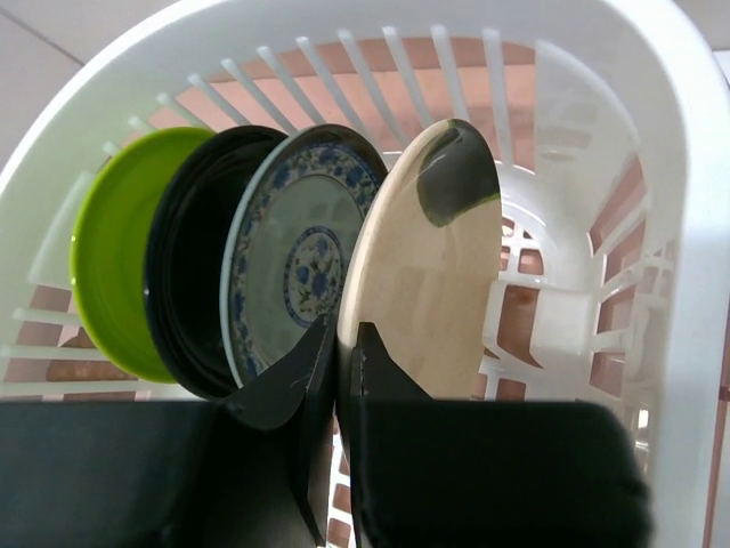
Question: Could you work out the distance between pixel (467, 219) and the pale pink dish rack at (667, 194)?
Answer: 8.2 centimetres

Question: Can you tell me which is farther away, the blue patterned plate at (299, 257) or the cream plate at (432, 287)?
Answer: The blue patterned plate

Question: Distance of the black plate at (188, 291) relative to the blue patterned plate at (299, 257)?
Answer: 5.3 centimetres

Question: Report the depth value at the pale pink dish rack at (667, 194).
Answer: 12.1 centimetres

